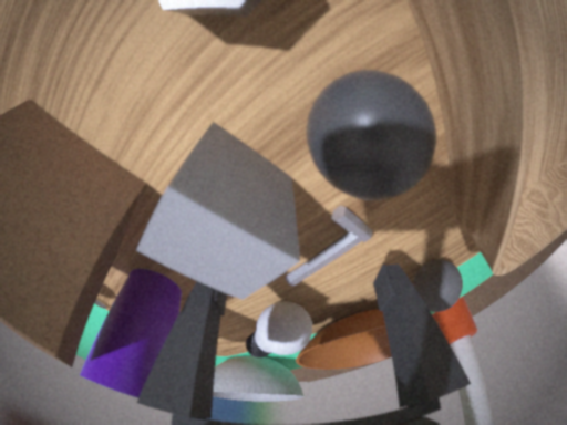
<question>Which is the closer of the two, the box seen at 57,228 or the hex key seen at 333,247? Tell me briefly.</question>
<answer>The box.</answer>
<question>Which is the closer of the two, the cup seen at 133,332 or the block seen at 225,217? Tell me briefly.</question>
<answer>The block.</answer>
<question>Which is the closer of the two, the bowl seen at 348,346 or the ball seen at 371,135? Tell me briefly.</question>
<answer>The ball.</answer>
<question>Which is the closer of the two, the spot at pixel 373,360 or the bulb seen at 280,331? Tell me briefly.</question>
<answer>The bulb seen at 280,331.</answer>
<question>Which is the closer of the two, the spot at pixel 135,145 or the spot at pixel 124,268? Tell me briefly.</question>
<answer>The spot at pixel 135,145.</answer>
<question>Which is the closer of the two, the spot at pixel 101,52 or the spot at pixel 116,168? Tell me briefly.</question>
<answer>The spot at pixel 101,52.</answer>
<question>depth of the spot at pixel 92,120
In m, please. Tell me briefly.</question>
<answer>About 0.078 m from the camera.</answer>
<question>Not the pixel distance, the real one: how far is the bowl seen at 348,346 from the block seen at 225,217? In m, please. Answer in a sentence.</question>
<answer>My estimate is 0.267 m.</answer>
